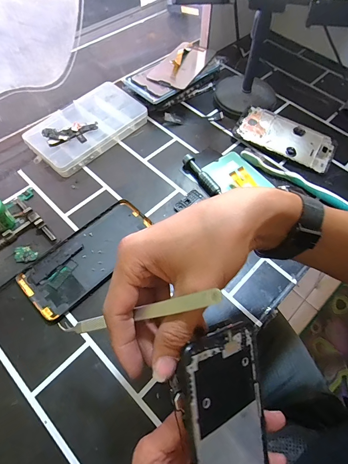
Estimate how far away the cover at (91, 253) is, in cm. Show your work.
Edge pixels: (32, 304), (142, 214)
Real span ~ 17.5 cm
Apparent span = sqrt((142 - 32)**2 + (304 - 214)**2) = 142 px
Focal length ~ 280 px
Depth = focal length * real span / apparent span = 280 * 17.5 / 142 = 34.5 cm
